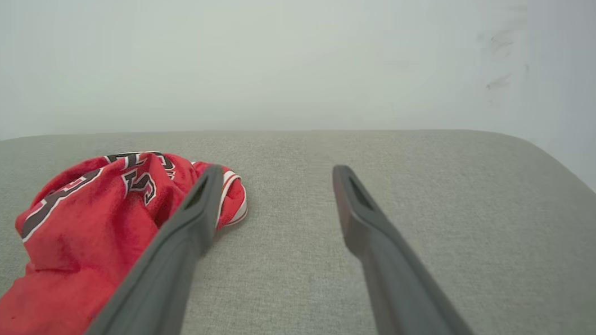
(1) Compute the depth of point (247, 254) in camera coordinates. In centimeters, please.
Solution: Approx. 26.2cm
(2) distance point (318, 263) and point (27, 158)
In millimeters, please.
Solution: Approx. 542mm
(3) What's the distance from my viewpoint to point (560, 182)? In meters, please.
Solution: Approx. 0.358m
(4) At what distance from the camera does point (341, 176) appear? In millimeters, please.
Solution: Approx. 99mm
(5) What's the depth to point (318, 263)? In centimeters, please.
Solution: Approx. 25.5cm
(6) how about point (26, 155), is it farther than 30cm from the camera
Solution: Yes
